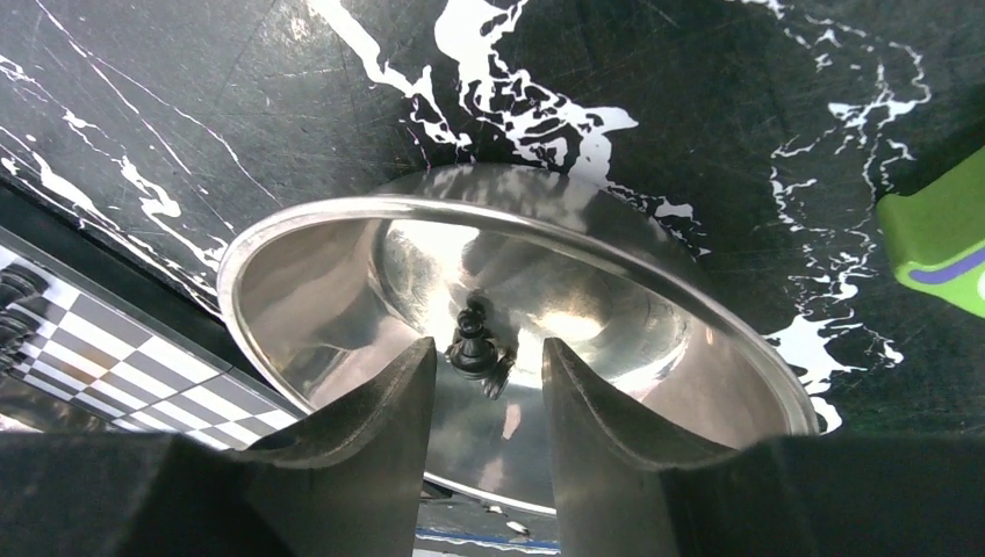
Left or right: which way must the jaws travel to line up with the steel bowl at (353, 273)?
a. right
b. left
b. left
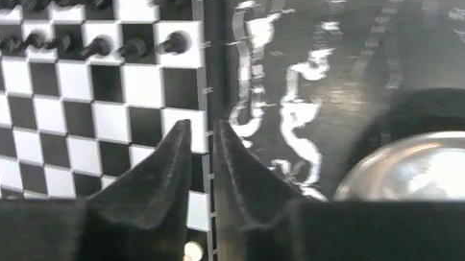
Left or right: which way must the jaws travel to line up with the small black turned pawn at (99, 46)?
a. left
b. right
a. left
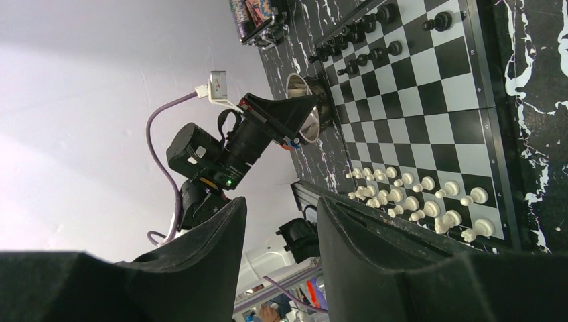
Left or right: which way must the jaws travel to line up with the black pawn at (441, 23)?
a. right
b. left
a. right
